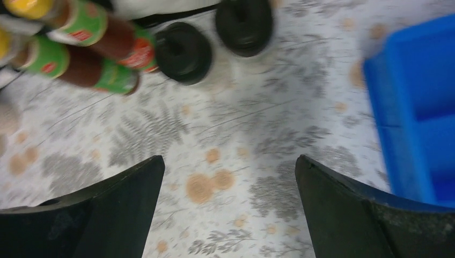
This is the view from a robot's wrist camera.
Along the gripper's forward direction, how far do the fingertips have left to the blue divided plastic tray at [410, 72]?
0.156 m

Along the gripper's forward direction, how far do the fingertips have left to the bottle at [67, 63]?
0.133 m

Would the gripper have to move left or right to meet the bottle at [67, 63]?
left

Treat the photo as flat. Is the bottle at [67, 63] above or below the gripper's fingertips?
above

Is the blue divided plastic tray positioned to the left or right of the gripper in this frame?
right

